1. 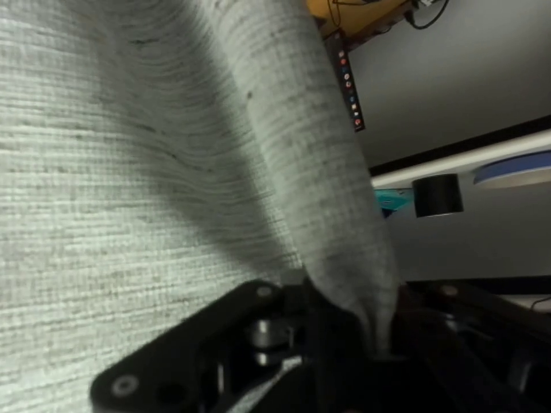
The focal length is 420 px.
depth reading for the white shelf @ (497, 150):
0.99m
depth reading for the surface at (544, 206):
1.21m
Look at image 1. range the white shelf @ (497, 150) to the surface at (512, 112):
0.42m
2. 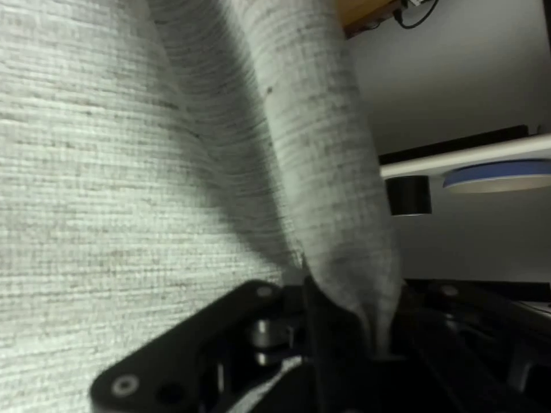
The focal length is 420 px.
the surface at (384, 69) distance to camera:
1.58m
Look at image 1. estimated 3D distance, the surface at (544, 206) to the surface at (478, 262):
0.25m
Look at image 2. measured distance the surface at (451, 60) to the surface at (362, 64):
0.34m
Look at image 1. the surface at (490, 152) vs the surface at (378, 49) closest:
the surface at (490, 152)
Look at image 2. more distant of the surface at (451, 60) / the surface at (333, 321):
the surface at (451, 60)
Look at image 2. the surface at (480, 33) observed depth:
1.33m
